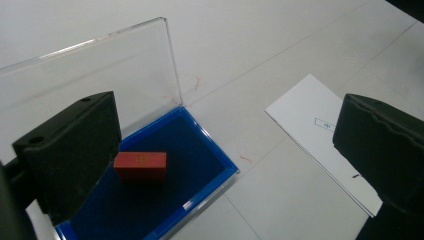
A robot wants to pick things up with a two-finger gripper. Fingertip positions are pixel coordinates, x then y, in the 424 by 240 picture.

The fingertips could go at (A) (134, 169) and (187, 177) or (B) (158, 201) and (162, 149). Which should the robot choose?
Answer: B

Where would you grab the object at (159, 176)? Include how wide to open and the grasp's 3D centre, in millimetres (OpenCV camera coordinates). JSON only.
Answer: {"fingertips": [[92, 173], [192, 169]], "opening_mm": 74, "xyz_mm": [-52, 39, 166]}

